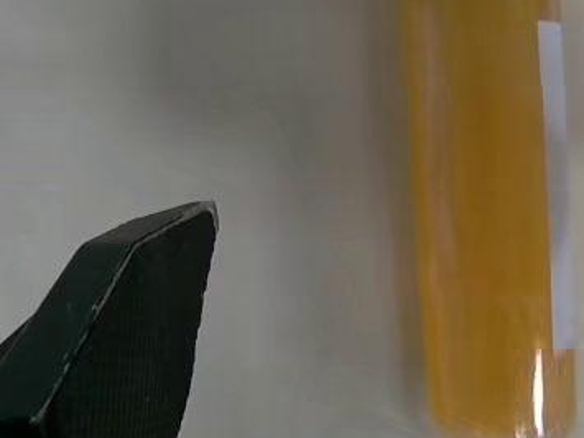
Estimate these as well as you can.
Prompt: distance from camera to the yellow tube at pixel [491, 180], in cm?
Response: Roughly 11 cm from the viewpoint.

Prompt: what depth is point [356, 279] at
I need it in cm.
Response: Estimated at 13 cm.

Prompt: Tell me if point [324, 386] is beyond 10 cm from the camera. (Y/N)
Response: Y

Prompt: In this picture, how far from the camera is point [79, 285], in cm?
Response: 7 cm, roughly.

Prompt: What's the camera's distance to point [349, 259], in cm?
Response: 13 cm, roughly.

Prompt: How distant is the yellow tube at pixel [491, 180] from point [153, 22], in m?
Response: Straight line: 0.08 m.

